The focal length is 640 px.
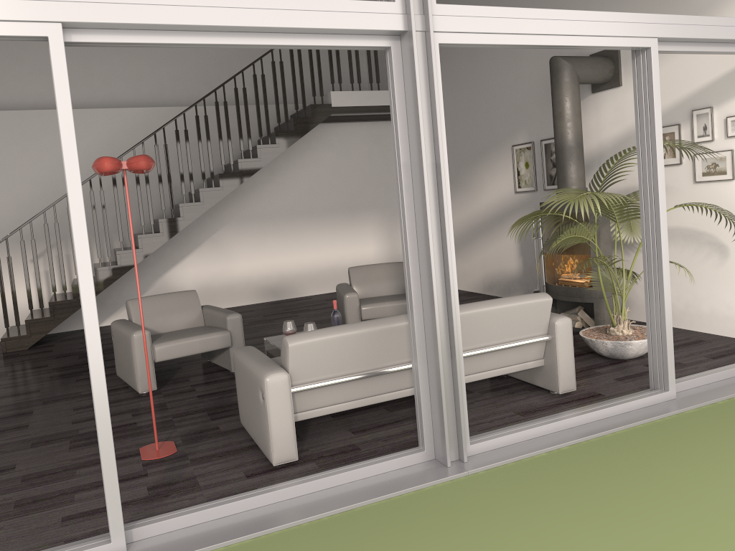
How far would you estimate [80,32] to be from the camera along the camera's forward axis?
8.60 feet

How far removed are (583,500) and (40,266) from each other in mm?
7876

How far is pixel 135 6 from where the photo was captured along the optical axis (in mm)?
2619

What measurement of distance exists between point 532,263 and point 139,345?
15.2 ft

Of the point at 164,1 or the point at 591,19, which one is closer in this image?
the point at 164,1

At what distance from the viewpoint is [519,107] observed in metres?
7.57

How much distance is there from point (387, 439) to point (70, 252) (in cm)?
654

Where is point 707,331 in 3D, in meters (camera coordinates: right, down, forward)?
(2.97, 0.70, 5.55)

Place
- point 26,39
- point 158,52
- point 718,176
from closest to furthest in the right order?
point 26,39 < point 718,176 < point 158,52

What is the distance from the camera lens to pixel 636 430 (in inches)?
140

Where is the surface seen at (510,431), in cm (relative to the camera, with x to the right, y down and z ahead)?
(79, 100, 350)

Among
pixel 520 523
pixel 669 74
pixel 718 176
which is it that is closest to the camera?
pixel 520 523

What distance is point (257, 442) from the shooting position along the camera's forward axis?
370cm

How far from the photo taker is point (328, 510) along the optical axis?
2907mm

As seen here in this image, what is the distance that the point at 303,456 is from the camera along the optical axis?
361cm

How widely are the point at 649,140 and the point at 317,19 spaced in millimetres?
2181

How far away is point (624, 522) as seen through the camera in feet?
8.59

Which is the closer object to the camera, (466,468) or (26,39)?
(26,39)

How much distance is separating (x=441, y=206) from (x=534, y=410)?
163 cm

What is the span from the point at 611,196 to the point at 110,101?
813cm

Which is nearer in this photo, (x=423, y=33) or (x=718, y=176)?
(x=423, y=33)

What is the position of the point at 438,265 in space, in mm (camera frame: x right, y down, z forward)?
(360, 72, 3239)

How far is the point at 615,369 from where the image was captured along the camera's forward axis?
4.73 m
